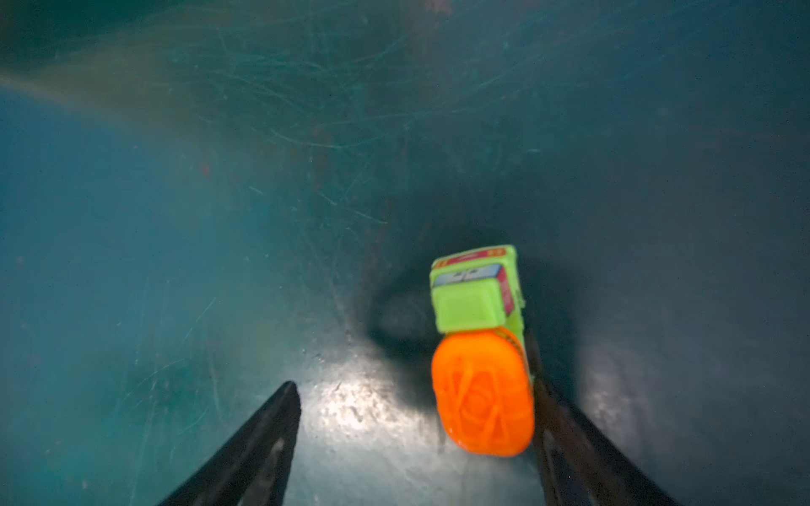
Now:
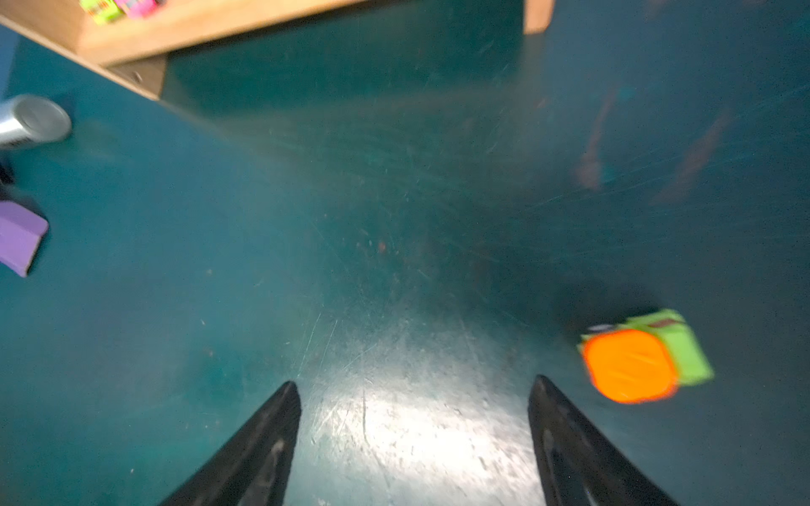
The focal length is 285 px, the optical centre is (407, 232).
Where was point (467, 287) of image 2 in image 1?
[309, 191]
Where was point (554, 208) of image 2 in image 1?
[399, 53]
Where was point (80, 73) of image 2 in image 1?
out of view
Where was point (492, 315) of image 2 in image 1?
[343, 219]
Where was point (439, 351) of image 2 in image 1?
[288, 284]
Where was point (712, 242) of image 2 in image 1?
[596, 40]
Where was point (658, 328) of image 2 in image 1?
moved
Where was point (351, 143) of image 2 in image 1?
[152, 42]
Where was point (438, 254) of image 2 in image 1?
[269, 157]
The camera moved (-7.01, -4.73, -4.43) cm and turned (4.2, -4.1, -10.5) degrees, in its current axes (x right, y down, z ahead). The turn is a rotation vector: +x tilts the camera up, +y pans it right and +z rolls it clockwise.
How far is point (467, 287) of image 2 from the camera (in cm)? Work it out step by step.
In image 1: (309, 191)
Lens distortion: small
With the camera's turn undone = (309, 191) rotated by (-4.2, 4.1, 10.5) degrees = (339, 198)
Parallax in x = 339 - 467 = -128 px
Pixels from centre = 339 - 407 = -68 px
Depth = (focal length * move right - pixels from centre * move ahead) / parallax = (285 * (-7.01) - (-68) * (-4.43)) / (-128) = (-1997.85 - 301.24) / (-128) = -2299.09 / (-128) = 18.0 cm
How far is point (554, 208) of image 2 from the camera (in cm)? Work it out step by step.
In image 1: (399, 53)
Lens distortion: small, but non-square pixels can throw off triangulation
Depth: about 16.9 cm
